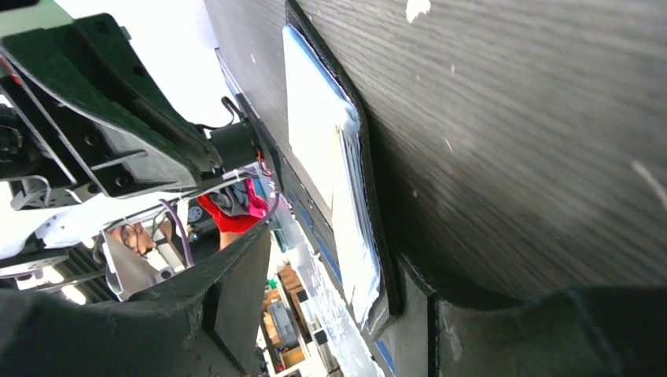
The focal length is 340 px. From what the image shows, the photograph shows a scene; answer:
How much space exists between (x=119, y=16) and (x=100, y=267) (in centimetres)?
66.1

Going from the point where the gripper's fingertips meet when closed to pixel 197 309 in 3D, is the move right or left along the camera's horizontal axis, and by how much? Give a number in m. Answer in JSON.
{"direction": "left", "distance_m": 0.022}

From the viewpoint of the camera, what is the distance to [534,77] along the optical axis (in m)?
0.064

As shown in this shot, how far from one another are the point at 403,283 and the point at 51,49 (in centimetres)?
22.0

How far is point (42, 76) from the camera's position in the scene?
17.7cm

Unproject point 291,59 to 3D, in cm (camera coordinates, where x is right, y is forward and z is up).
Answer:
(-2.0, 18.0, 7.1)

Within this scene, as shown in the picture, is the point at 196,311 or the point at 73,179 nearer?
the point at 196,311

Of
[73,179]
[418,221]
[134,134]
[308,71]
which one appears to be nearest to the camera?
[418,221]

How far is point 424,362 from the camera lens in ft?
0.243

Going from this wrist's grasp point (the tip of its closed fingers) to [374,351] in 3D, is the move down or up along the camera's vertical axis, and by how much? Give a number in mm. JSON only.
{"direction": "down", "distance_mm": 125}

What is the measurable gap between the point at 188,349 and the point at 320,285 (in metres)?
0.450

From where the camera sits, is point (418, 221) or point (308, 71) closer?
point (418, 221)

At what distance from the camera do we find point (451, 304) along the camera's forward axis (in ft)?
0.206

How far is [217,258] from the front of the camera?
0.104 meters

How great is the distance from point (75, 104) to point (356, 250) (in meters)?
0.167

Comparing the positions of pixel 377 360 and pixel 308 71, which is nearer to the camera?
pixel 308 71

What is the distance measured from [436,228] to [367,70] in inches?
2.47

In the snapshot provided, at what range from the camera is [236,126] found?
484 mm

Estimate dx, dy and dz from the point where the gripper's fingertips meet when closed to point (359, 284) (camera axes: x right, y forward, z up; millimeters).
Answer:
(17, 5, -24)

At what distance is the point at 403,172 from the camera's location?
129mm

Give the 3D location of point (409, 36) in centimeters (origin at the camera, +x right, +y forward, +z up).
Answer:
(2.2, 9.4, 4.4)

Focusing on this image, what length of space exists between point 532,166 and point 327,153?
12.0cm

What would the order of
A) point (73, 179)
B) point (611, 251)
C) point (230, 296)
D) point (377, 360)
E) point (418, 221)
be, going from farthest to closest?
point (377, 360)
point (73, 179)
point (418, 221)
point (230, 296)
point (611, 251)

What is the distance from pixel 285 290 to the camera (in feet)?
12.172

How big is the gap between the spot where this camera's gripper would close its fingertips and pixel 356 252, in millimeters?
17

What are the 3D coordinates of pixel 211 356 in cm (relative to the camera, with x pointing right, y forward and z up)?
(-2.5, 7.2, -3.5)

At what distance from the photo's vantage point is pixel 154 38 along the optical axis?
62.4 centimetres
